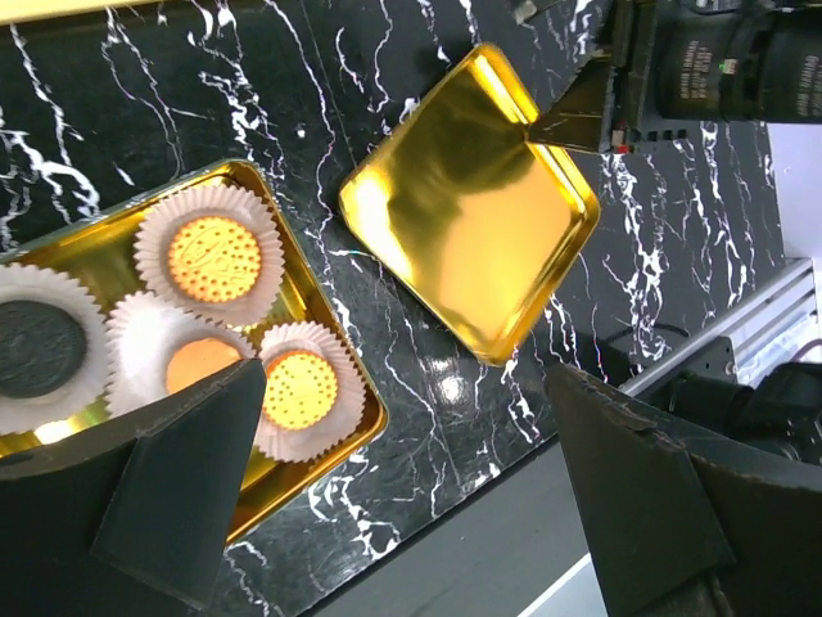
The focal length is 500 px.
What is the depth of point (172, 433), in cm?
9.3
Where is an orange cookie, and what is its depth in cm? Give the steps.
Position in the image: (301, 388)
Edges: (296, 430), (305, 351)
Span in the image = √((305 - 296)² + (430 - 351)²) = 80 px
Actual span ≈ 4.8 cm
Depth = focal length × actual span / span in the image = 500 × 4.8 / 80 = 30.0 cm
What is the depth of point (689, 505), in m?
0.078
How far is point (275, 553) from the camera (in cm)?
31.8
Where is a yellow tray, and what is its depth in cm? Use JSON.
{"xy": [480, 215], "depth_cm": 37.9}
